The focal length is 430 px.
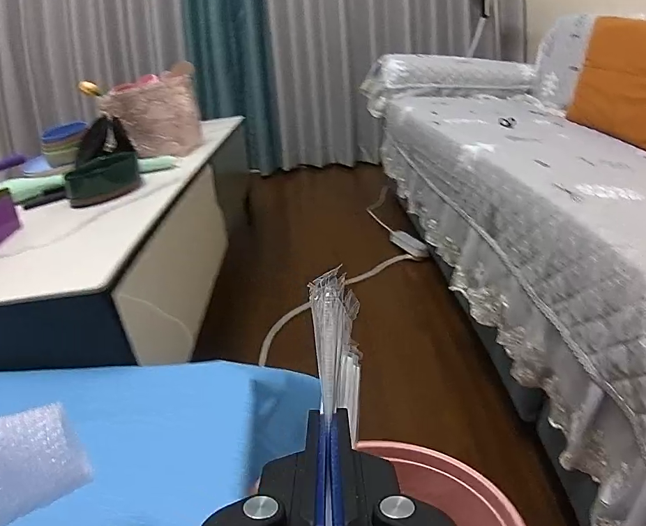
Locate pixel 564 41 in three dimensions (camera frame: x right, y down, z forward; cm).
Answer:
(92.9, -90.7, 133.5)

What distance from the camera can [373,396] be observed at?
2.552 feet

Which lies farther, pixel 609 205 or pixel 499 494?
pixel 609 205

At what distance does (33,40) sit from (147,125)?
1.78 meters

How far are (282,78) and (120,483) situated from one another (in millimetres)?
2032

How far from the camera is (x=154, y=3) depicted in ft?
5.77

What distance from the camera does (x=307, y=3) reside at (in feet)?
6.05

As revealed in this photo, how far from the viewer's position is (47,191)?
75.4 cm

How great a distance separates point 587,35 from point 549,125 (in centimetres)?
57.1

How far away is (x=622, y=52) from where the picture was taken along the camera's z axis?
895 mm

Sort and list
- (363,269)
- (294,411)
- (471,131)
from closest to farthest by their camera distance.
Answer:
1. (294,411)
2. (471,131)
3. (363,269)

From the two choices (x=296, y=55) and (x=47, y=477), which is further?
(x=296, y=55)

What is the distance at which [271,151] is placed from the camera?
216.5cm

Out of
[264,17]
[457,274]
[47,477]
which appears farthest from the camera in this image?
[264,17]

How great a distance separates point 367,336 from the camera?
94.6 cm

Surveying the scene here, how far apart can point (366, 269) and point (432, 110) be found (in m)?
0.54

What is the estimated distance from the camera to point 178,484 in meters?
0.29

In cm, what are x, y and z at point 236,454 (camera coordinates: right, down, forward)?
(-7.1, 15.3, 31.7)

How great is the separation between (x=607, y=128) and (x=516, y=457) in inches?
36.18

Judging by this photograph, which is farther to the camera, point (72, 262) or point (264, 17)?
point (264, 17)

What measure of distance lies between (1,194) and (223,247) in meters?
0.54

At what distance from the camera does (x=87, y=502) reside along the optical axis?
27.0 centimetres

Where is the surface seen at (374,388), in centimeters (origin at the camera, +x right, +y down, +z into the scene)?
(9.9, 24.0, 79.6)
